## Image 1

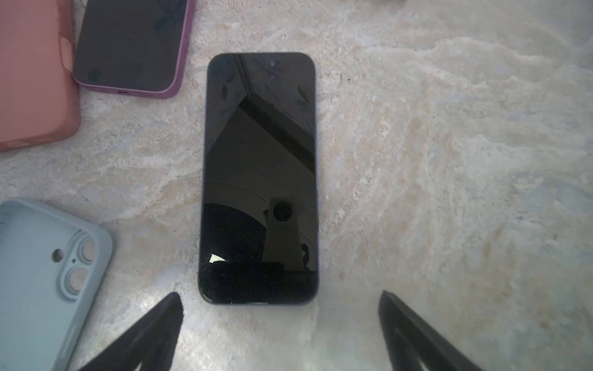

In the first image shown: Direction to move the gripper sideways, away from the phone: right.
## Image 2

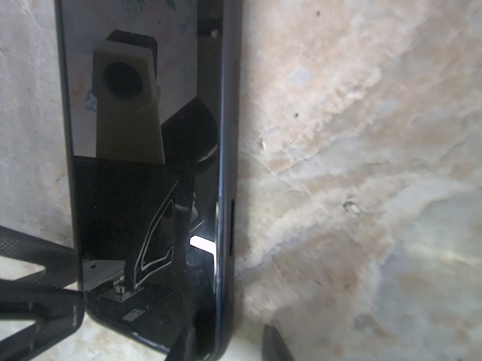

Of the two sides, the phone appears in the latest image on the left.
